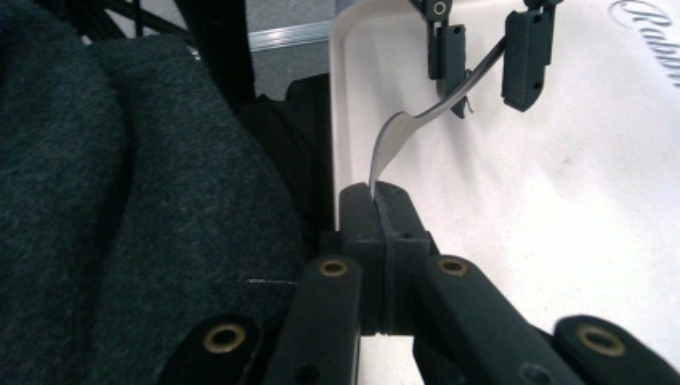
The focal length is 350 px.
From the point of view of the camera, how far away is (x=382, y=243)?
8.0 cm

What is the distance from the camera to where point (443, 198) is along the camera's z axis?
0.656 feet

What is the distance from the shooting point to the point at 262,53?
119.9 cm

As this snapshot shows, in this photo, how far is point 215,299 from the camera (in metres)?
0.203

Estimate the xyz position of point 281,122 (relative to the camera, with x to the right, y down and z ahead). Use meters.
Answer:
(-0.054, -0.064, 0.324)

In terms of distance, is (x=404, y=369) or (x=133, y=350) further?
(x=133, y=350)

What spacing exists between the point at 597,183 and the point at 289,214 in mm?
187

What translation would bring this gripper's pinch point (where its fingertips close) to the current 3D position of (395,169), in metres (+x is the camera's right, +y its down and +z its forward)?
(0.025, -0.020, 0.101)

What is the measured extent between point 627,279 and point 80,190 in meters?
0.279

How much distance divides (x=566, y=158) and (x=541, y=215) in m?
0.041

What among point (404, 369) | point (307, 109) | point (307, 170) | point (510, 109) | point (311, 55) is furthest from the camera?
point (311, 55)

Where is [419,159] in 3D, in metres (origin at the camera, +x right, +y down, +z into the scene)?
(0.049, -0.020, 0.213)

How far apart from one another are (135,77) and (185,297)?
15.5 cm

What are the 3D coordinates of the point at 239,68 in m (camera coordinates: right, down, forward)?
(-0.118, -0.147, 0.412)

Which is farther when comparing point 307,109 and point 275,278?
point 307,109

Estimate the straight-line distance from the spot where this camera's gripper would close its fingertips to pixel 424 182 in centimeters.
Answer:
10.3

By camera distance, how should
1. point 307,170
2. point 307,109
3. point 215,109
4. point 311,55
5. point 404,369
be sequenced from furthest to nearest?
point 311,55
point 307,109
point 307,170
point 215,109
point 404,369

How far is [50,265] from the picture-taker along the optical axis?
0.547ft

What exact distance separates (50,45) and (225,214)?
0.148 meters

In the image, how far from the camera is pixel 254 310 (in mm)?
200

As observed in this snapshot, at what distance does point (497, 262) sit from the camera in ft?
0.591

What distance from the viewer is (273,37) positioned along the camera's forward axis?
1.211 meters

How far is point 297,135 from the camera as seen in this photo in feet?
1.028

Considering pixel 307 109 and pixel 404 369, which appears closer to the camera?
pixel 404 369

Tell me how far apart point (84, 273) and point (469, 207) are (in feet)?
0.693

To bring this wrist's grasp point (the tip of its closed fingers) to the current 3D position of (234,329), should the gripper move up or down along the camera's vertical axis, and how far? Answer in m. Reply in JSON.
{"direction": "down", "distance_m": 0.017}

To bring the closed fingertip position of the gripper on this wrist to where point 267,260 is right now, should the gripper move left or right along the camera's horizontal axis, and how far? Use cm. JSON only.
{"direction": "left", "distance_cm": 5.3}
